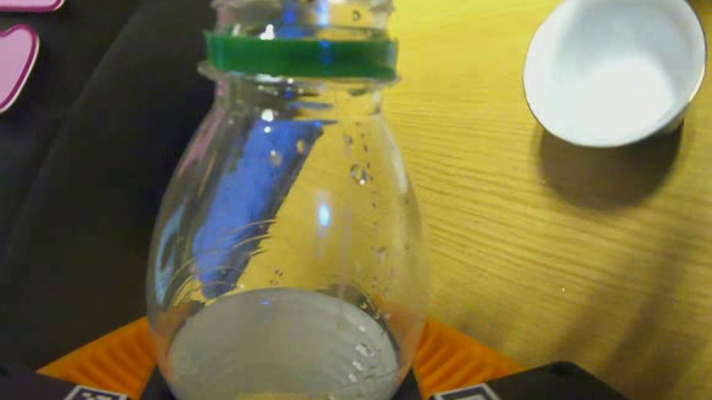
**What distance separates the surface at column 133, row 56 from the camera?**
From the lens, the surface at column 133, row 56 is about 358 millimeters away.

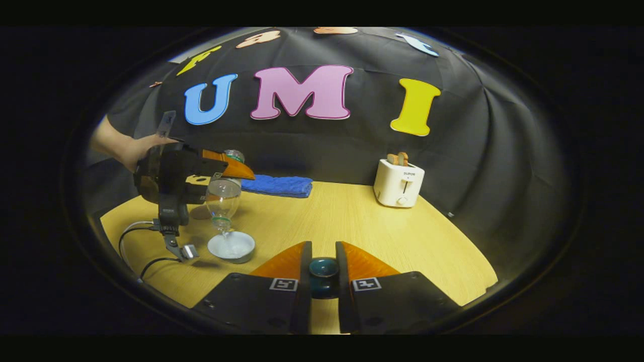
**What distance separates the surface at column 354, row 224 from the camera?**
From the lens, the surface at column 354, row 224 is about 402 millimeters away.

